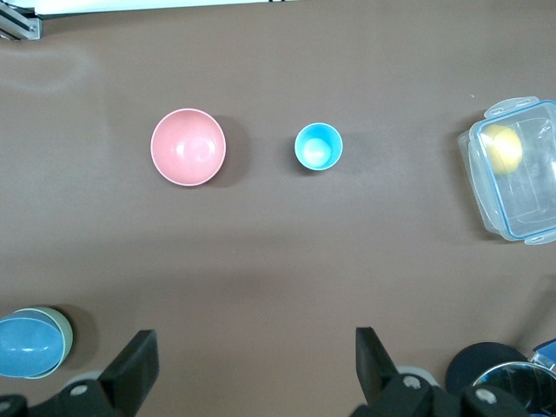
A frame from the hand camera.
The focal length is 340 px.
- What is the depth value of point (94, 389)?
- The z-distance from the camera to point (94, 389) is 103 millimeters.
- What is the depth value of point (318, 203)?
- The z-distance from the camera to point (318, 203) is 623 millimeters.
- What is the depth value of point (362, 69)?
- The z-distance from the camera to point (362, 69) is 604 millimeters.
